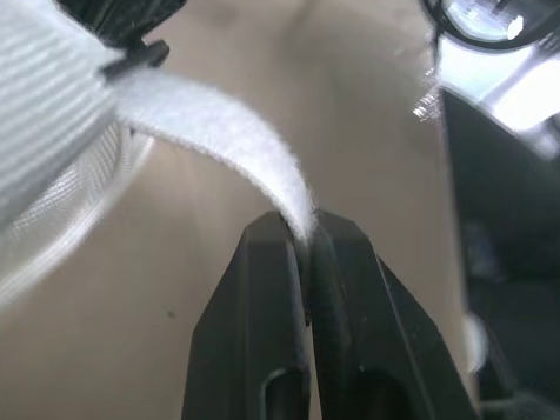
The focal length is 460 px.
How do point column 119, row 65 and point column 375, row 24 compare, which is closer to the camera?
a) point column 375, row 24 b) point column 119, row 65

b

How far apart are point column 91, row 408 and point column 375, row 24 in real space, point to point?
a) 16.3 cm b) 9.1 cm c) 29.3 cm

c

how far is it point column 119, row 65 to point column 220, row 300
a) 6.1 cm b) 4.3 cm

b

Depth reading at point column 351, row 5?
a) 31.2 cm b) 20.7 cm c) 47.0 cm

a

